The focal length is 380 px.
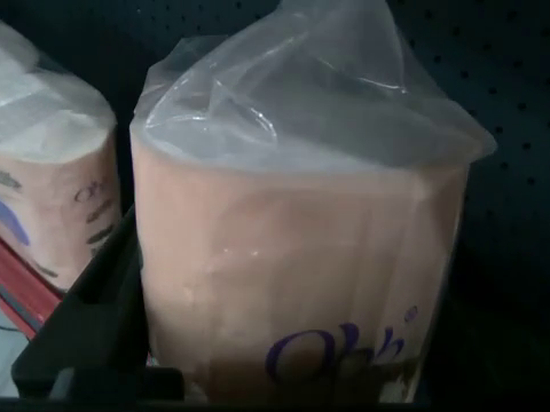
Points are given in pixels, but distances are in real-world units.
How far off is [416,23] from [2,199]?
13.33 inches

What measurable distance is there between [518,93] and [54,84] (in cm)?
33.2

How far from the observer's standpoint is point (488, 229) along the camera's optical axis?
0.38 meters

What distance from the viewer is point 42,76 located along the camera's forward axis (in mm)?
218

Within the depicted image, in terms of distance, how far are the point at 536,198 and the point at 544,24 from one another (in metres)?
0.14

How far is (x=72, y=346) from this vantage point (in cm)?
6.7

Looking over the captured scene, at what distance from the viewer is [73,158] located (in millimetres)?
205

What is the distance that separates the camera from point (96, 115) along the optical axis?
0.22 meters

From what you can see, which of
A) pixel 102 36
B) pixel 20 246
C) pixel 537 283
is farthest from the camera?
pixel 102 36

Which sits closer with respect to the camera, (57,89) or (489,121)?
(57,89)

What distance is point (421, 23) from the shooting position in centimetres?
31.7

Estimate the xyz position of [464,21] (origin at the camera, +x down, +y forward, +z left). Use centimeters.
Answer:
(-14.1, 30.0, -14.3)

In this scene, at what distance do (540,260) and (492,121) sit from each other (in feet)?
0.47

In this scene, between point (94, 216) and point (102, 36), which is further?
point (102, 36)

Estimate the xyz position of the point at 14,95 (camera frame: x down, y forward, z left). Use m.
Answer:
(-0.060, 0.193, 0.142)

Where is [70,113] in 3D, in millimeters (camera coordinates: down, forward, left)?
(-52, 203, 116)

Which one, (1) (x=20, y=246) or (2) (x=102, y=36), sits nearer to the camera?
(1) (x=20, y=246)

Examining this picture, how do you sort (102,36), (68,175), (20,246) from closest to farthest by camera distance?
(68,175)
(20,246)
(102,36)

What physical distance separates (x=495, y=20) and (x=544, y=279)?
242 mm

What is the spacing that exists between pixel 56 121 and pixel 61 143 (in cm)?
1.2

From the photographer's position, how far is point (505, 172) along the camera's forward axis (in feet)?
1.12

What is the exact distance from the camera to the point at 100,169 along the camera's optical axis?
0.23 m

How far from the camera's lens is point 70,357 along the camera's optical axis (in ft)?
0.21
